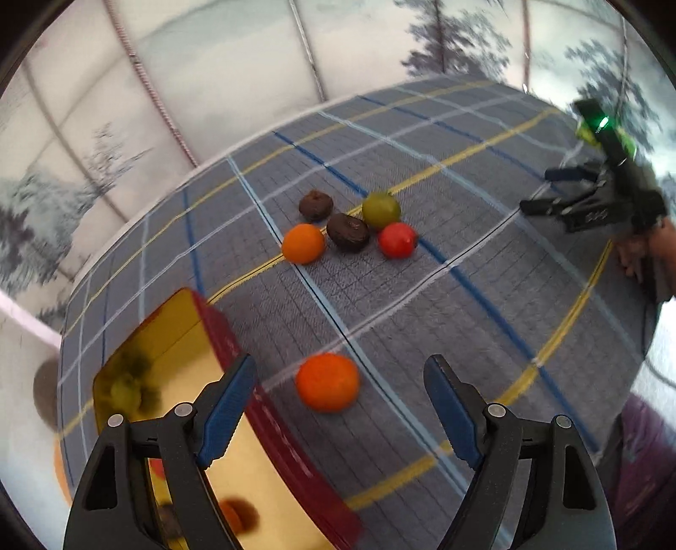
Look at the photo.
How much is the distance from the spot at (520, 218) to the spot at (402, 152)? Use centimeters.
They're about 17.6 cm apart.
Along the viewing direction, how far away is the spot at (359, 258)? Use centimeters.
I'd estimate 23.1 cm.
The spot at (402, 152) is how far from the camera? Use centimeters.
Close to 30.8 cm.
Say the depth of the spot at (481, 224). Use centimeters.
I'd say 22.1 cm.
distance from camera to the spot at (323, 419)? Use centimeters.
Estimated at 16.5 cm.
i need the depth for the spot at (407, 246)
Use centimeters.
Roughly 20.2 cm from the viewpoint.
